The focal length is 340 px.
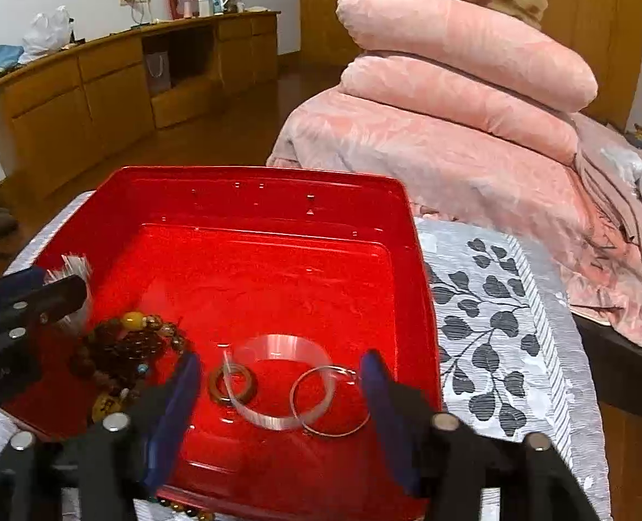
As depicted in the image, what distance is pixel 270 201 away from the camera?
275mm

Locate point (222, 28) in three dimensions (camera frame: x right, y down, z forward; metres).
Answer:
(-0.571, -1.492, 1.714)

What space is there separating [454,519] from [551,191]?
71.7 centimetres

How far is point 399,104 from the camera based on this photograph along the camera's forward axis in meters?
0.741

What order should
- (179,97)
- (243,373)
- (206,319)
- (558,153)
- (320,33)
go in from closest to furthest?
(243,373) < (206,319) < (558,153) < (179,97) < (320,33)

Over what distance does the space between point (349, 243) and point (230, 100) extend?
2.179 metres

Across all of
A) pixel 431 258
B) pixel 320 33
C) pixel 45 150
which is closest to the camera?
pixel 431 258

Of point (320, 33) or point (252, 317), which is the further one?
point (320, 33)

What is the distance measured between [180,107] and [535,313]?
6.355 ft

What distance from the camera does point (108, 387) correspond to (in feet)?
0.557

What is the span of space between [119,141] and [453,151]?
4.996ft

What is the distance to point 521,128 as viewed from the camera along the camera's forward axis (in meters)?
0.645

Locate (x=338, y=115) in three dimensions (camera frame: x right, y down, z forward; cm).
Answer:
(4.4, -31.7, 69.3)

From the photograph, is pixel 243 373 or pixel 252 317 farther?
pixel 252 317

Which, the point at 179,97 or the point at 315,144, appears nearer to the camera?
the point at 315,144

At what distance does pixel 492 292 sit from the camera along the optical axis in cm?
26.3

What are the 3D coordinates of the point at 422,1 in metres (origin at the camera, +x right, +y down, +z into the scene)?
(0.249, -0.584, 0.573)

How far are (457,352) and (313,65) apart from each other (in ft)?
11.863

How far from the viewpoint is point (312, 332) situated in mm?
228

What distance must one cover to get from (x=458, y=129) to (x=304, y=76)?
2.502 metres

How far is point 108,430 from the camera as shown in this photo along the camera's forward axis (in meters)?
0.060

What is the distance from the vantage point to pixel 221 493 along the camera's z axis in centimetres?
14.3

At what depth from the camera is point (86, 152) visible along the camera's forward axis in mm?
1235
